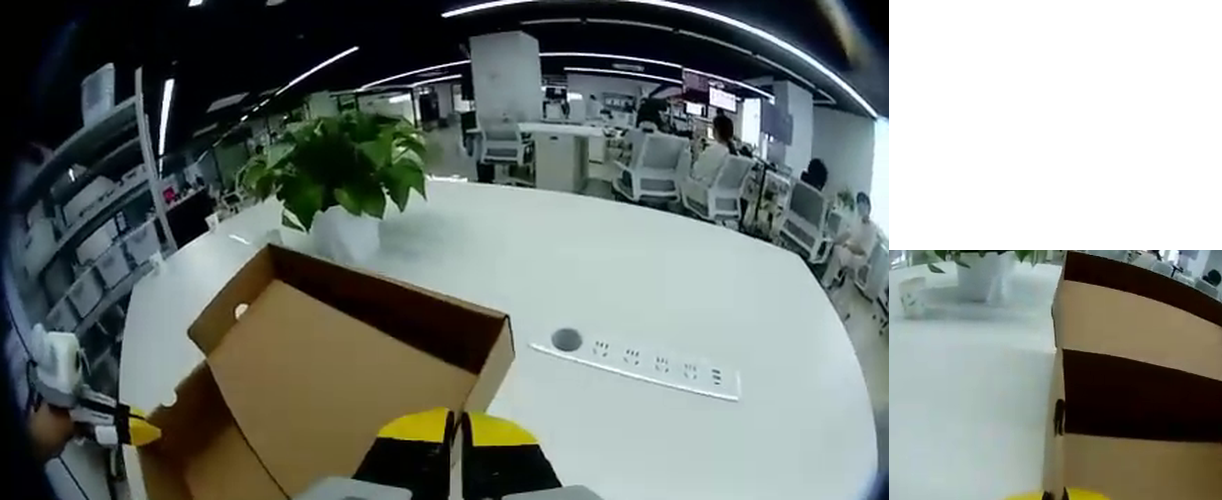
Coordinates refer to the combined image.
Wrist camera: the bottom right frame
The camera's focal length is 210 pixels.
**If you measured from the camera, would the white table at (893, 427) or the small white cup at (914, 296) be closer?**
The white table

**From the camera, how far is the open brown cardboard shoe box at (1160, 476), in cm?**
Approx. 18.7 centimeters

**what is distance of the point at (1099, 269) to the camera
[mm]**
Approx. 259 millimeters

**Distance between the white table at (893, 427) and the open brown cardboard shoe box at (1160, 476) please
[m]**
Approx. 0.313 meters

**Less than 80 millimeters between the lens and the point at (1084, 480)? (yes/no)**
No

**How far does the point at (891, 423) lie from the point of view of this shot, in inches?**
Approx. 7.6 inches

